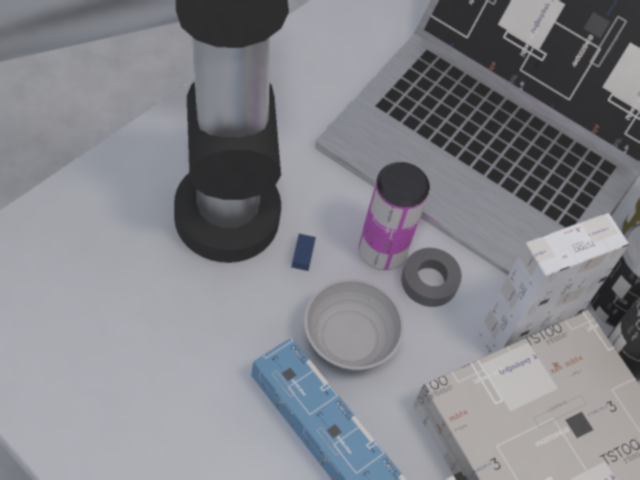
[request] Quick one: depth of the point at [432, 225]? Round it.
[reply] ~122 centimeters
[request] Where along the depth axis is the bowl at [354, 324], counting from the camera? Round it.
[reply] ~115 centimeters
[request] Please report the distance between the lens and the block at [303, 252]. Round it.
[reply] ~117 centimeters
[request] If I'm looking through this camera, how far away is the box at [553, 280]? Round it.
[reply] ~101 centimeters
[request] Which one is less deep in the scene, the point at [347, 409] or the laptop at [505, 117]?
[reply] the point at [347, 409]
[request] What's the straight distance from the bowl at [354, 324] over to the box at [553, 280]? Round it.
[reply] ~23 centimeters
